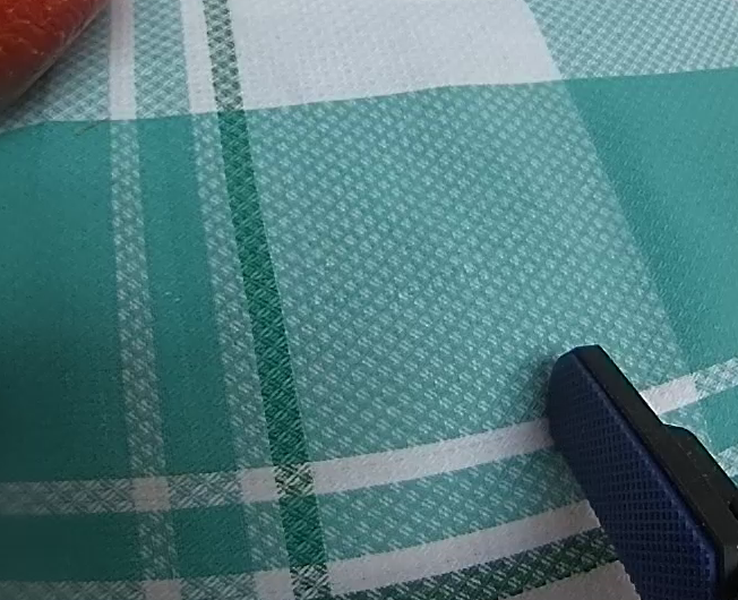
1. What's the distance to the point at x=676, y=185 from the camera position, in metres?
Somewhere near 0.14 metres.
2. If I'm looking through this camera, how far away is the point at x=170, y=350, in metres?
0.11 metres.
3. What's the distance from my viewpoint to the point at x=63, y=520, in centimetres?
The point at x=63, y=520 sits about 10 centimetres away.
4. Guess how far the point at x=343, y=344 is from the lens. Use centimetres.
12 centimetres from the camera.
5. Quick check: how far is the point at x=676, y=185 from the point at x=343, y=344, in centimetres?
Close to 8 centimetres.
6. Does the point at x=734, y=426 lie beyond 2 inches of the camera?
yep
